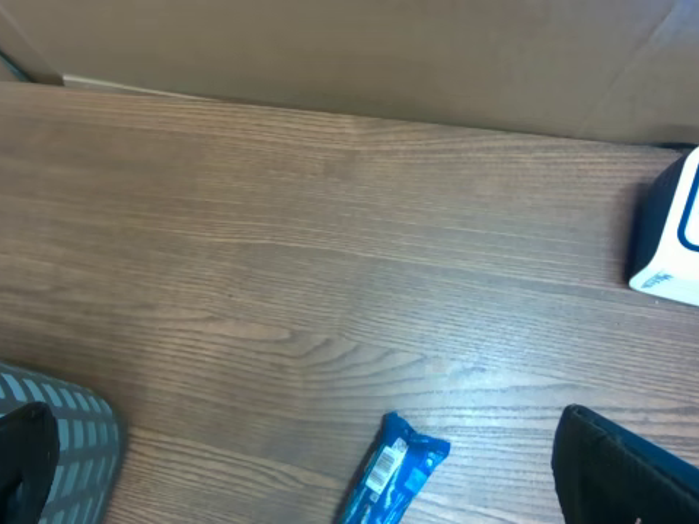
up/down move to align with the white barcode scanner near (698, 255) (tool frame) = 9.2 cm down
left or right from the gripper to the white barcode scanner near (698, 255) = right
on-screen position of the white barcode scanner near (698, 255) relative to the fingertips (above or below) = above
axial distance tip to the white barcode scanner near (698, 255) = 28.2 cm
